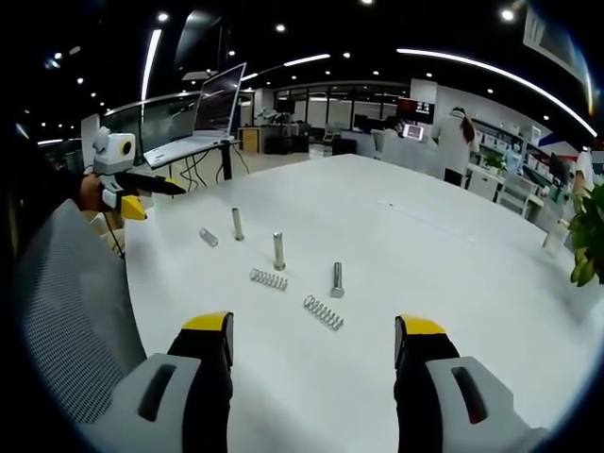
**Depth of the point at (x=301, y=329) from the viewer? Answer in cm. A rough figure will do.**
20

**Measure how far the point at (x=351, y=334) and the point at (x=243, y=171) are from each other. Answer in cm. A rough figure will do.**
392

**Range to the point at (x=419, y=293)? Answer in cm. A rough figure will do.**
25

